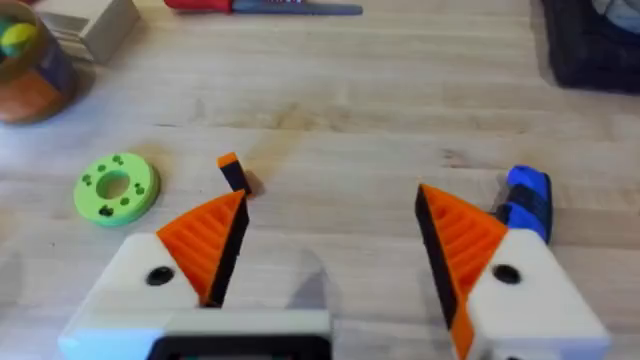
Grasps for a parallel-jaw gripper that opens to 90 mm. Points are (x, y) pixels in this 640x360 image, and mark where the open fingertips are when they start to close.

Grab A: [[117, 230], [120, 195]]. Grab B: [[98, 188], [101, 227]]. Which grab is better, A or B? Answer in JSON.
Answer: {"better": "A", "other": "finger_hits_object"}

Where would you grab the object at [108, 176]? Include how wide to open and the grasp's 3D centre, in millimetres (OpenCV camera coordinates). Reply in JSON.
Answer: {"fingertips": [[81, 226], [119, 191]], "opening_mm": 53, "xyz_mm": [-256, 39, 419]}

